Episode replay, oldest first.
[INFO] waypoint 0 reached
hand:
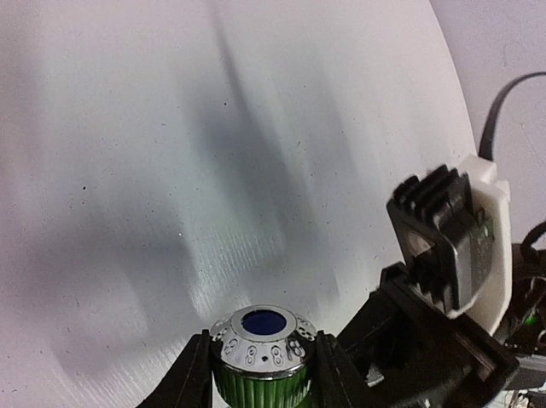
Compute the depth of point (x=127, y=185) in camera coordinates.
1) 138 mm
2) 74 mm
1
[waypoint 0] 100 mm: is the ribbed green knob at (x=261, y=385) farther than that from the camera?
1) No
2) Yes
1
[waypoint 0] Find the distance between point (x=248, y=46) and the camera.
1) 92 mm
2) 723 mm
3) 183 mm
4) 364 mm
3
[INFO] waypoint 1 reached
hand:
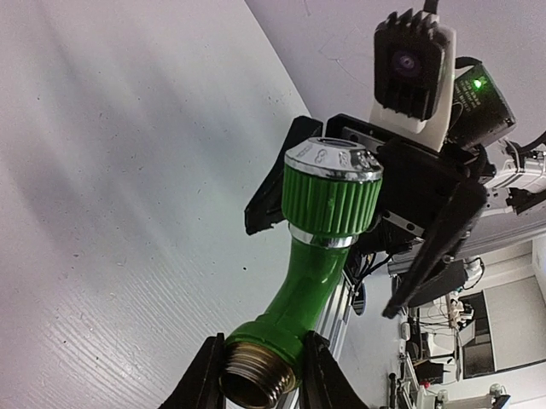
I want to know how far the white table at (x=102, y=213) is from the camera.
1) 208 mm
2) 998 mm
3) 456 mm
1
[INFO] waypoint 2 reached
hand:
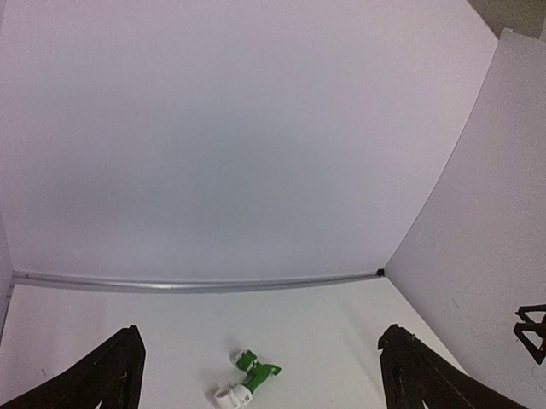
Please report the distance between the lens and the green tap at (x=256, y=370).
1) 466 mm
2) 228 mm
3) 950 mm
1
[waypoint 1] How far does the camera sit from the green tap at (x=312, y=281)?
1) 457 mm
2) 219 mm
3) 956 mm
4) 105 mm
4
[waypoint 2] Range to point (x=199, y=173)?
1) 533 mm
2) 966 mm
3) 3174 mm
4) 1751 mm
1
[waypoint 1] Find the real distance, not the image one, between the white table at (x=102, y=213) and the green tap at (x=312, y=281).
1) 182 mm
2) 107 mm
1
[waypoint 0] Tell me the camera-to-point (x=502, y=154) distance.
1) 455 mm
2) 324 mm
1
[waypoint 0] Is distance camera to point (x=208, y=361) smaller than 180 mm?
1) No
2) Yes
2
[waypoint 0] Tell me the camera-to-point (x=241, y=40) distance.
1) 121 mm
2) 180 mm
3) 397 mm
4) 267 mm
2
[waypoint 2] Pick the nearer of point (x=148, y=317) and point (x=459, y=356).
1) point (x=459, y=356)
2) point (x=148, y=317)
2
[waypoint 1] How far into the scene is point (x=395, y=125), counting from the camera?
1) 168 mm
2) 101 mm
1
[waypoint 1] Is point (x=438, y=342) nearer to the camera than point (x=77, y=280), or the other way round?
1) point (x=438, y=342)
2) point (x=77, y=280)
2
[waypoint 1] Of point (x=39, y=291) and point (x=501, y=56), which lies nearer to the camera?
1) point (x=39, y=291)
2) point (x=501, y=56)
1
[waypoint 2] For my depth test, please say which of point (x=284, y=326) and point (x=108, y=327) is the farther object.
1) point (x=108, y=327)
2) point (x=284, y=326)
2
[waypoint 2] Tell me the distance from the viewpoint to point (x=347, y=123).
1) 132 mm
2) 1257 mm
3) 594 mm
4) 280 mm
3
